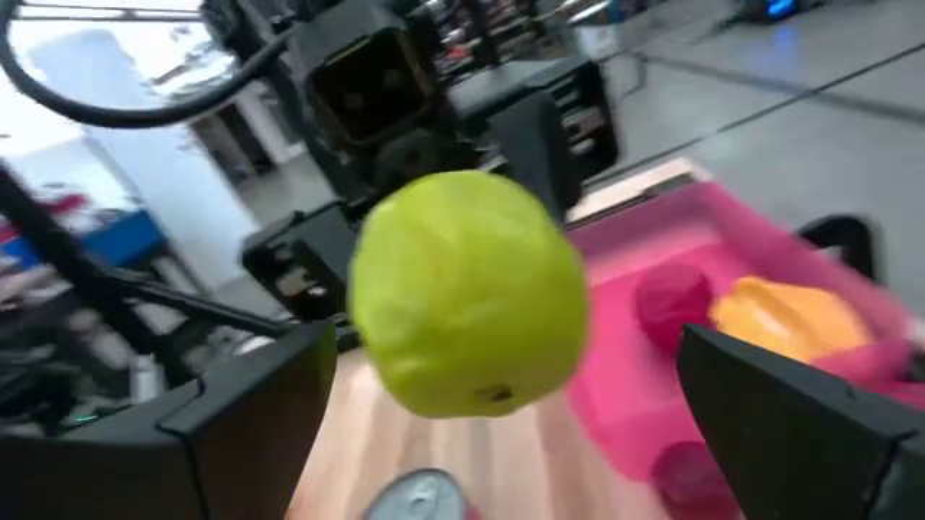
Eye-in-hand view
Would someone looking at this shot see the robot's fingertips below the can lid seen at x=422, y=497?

No

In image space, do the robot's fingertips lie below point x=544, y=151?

Yes

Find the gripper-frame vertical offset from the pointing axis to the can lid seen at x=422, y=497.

218 millimetres down

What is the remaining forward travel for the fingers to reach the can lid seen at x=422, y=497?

155 millimetres

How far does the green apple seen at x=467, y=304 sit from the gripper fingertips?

13 millimetres

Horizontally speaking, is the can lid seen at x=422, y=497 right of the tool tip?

No

